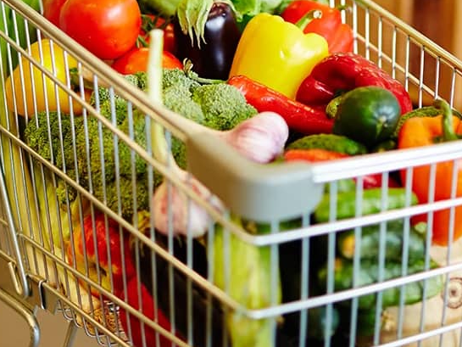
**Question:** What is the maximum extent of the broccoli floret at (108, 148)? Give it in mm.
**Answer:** ~172 mm

